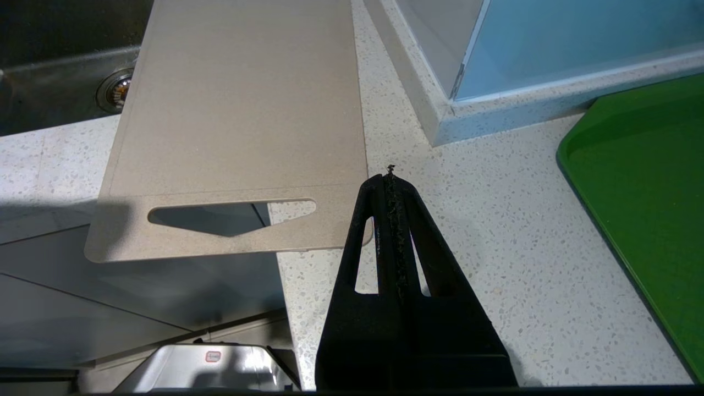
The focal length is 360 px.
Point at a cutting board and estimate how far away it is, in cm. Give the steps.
Position in the image: (240, 132)
Edge pixels: (117, 131), (362, 131)
Apparent size = 362 - 117 = 245 px
Actual size ~ 25.6 cm
Depth = focal length * actual size / apparent size = 360 * 25.6 / 245 = 37.6 cm
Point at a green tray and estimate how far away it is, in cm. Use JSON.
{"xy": [631, 147], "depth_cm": 36.8}
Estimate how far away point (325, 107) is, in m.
0.383
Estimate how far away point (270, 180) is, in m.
0.342
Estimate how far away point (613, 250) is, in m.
0.315
